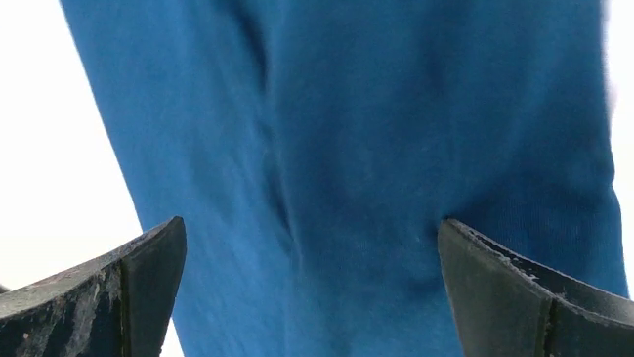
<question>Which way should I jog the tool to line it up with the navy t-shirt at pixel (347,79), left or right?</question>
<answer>right</answer>
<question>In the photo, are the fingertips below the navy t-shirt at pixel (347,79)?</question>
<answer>yes</answer>
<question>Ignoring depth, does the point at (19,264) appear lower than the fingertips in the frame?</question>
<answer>yes</answer>
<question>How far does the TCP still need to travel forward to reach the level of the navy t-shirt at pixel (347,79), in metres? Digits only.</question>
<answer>0.032</answer>
